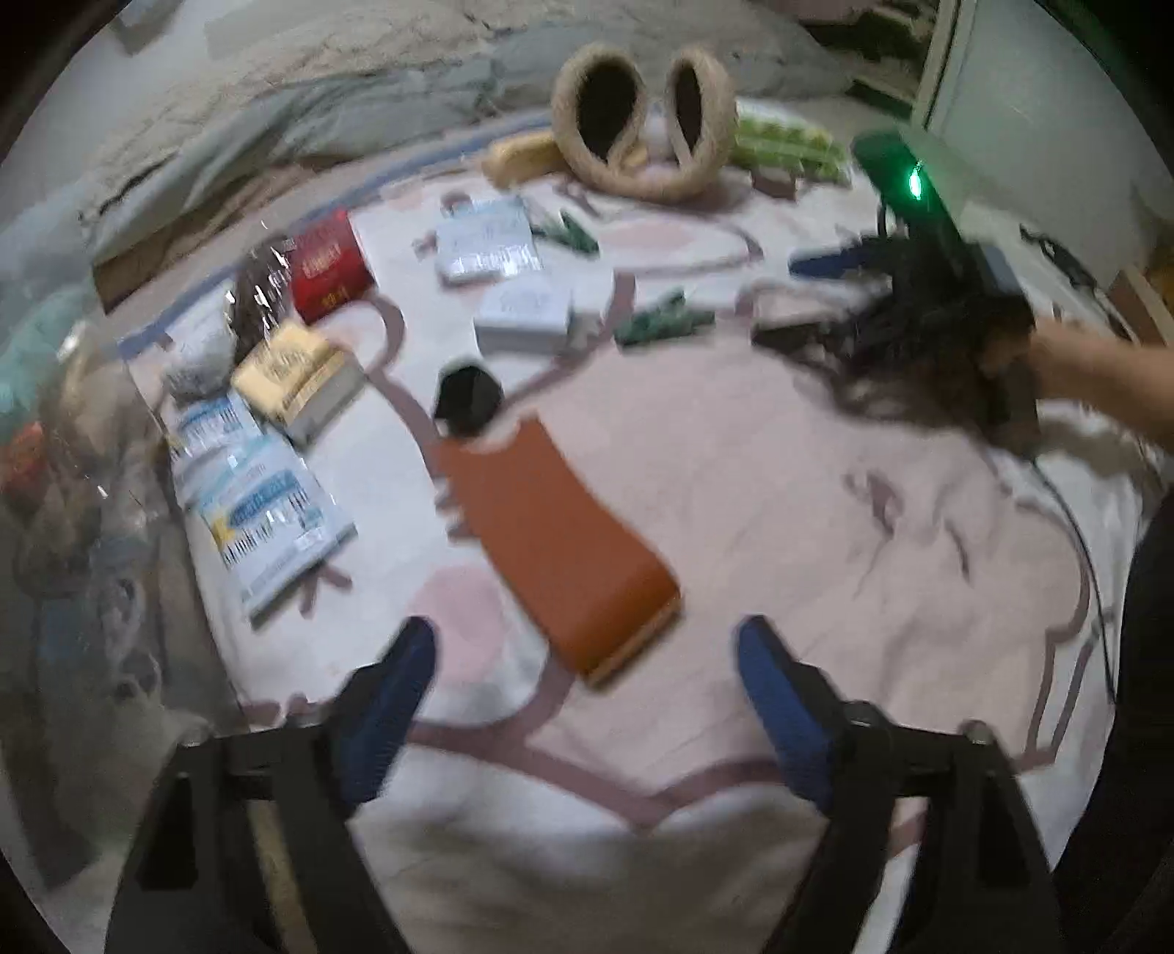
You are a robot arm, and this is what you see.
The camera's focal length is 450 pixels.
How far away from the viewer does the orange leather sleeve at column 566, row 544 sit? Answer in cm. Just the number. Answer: 16.2
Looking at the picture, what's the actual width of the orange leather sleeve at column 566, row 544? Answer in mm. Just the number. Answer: 46
